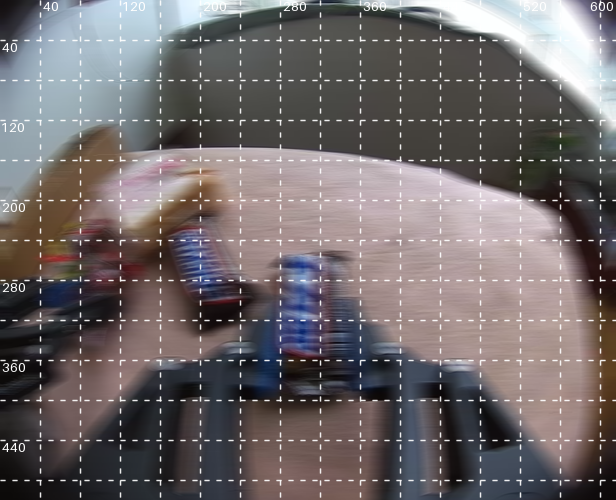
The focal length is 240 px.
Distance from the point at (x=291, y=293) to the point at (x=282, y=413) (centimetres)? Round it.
6
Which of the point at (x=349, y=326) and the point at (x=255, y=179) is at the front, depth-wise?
point at (x=349, y=326)
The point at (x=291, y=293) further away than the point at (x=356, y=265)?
No.
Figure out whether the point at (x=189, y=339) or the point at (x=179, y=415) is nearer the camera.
point at (x=179, y=415)
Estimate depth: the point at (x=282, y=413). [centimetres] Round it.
9
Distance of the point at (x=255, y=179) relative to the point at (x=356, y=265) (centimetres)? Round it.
12
